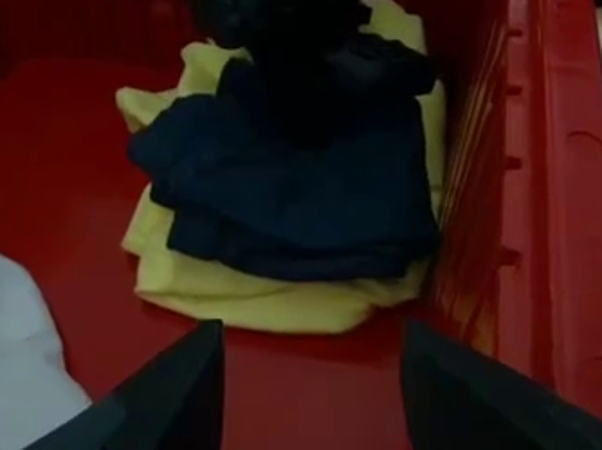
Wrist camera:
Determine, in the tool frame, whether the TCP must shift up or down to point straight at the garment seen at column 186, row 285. Down.
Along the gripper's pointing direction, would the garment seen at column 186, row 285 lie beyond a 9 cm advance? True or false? True.
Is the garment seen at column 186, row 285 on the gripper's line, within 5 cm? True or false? False.
